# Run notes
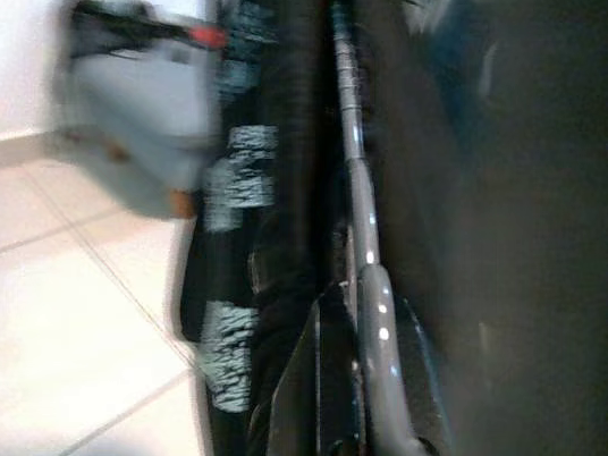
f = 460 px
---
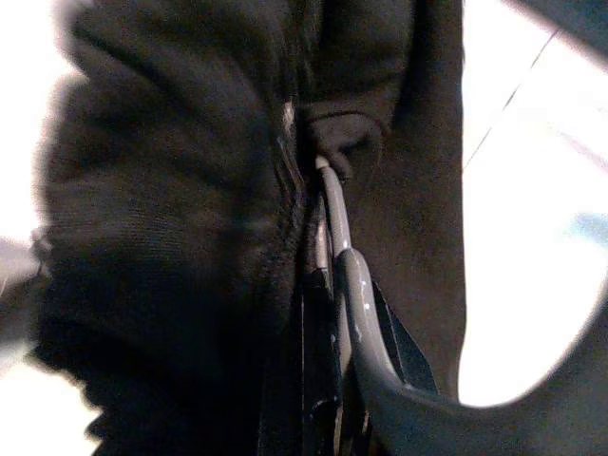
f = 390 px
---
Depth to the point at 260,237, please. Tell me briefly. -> That's 0.096 meters.
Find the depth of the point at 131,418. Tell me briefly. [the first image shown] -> 0.869 meters, roughly.
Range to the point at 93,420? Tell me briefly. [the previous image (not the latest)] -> It's roughly 0.857 meters from the lens.
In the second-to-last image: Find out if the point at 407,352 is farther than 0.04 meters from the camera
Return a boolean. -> true
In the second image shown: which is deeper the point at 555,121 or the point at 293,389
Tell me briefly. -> I think the point at 555,121.
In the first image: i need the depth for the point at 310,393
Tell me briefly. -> About 0.073 meters.
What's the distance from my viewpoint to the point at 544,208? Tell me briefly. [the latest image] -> It's roughly 0.808 meters from the lens.
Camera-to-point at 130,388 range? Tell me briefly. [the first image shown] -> Its depth is about 0.904 meters.
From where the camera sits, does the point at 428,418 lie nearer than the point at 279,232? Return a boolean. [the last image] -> true
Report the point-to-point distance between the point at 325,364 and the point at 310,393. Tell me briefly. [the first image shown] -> Roughly 0.006 meters.
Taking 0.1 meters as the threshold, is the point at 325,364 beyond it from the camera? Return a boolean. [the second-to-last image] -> false
